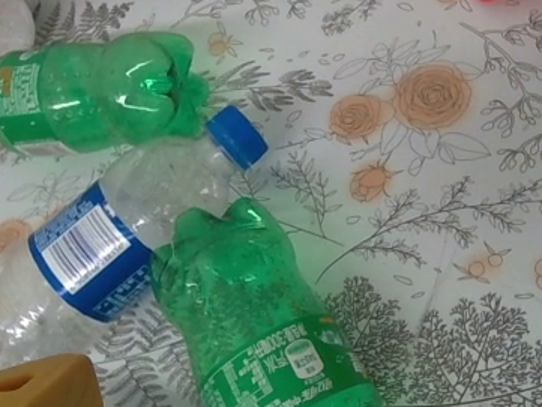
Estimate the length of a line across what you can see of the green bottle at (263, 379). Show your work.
Physical size ≈ 5.6 cm
Edges: (205, 405), (344, 345)
Size in pixels = √((344 − 205)² + (405 − 345)²) = 151 px
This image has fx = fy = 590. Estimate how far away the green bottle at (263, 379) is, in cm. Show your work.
Depth = focal length × physical size ÷ size in pixels = 590 × 5.6 ÷ 151 = 21.9 cm
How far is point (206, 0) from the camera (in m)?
0.378
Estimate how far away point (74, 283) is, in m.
0.256
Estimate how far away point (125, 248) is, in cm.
25.9
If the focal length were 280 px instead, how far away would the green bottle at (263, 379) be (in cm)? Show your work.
Depth = focal length × physical size ÷ size in pixels = 280 × 5.6 ÷ 151 = 10.4 cm
